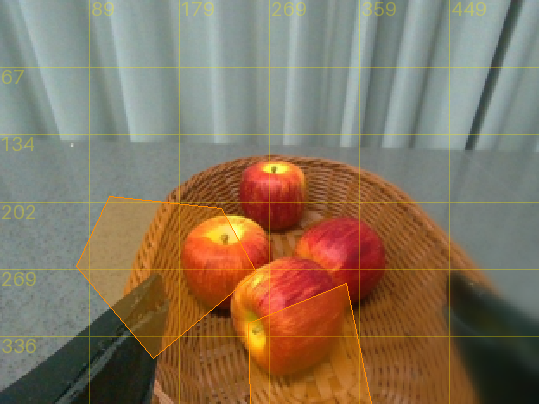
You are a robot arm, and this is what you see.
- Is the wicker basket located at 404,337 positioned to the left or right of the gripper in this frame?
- Right.
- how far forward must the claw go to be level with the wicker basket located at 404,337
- 89mm.
